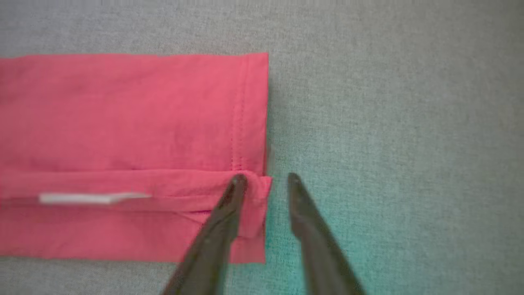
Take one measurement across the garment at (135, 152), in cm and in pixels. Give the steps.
Real size ≈ 12.7 cm
Edge pixels: (135, 55), (135, 259)
Size in pixels = 259 - 55 = 204 px
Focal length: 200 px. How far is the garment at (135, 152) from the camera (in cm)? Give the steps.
Distance = focal length * real size / size in pixels = 200 * 12.7 / 204 = 12.5 cm
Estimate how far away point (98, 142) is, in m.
0.116
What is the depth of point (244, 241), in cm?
10.8
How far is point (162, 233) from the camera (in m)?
0.108
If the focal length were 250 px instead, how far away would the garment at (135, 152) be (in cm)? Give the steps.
Distance = focal length * real size / size in pixels = 250 * 12.7 / 204 = 15.6 cm
